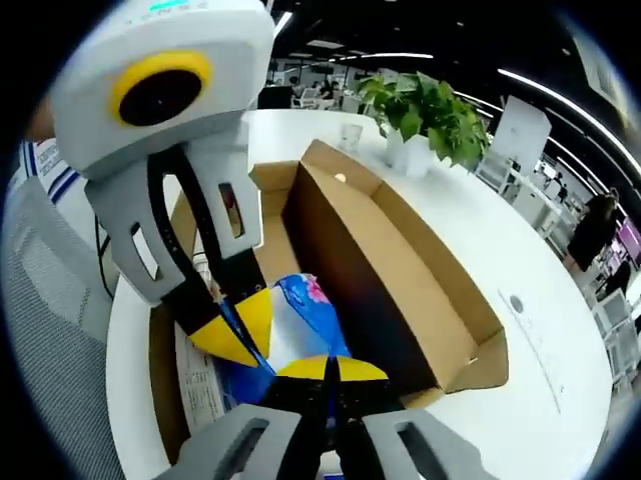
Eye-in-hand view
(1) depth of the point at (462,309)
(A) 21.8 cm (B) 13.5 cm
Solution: A
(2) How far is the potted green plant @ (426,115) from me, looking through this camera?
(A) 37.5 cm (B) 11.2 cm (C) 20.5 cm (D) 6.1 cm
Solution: A
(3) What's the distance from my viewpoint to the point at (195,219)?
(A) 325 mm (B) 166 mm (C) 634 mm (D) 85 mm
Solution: D
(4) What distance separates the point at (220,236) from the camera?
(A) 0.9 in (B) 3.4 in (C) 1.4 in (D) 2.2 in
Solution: B
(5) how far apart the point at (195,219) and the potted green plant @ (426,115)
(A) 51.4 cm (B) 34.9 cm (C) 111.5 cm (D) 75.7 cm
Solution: A
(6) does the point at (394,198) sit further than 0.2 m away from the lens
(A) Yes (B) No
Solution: A
